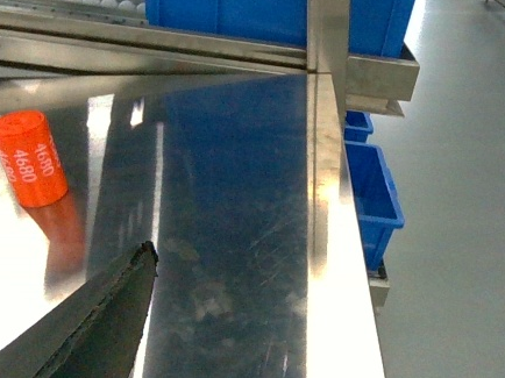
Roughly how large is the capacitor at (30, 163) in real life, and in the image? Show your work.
True size ≈ 9.4 cm
Edge pixels: (13, 112), (45, 206)
Apparent size = √((45 - 13)² + (206 - 112)²) = 99 px
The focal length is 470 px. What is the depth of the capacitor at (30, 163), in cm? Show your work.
Distance from the camera = focal length × true size / apparent size = 470 × 9.4 / 99 = 44.6 cm
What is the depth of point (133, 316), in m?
0.092
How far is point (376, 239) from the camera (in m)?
1.078
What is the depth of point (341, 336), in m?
0.324
